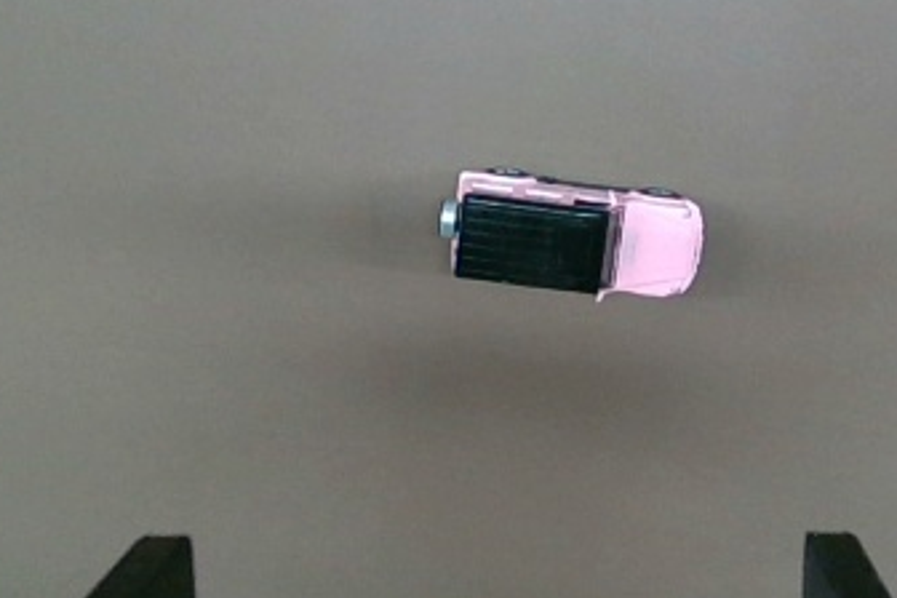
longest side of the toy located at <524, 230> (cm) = 12.8
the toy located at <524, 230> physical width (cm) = 5.1
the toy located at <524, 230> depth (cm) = 48.9
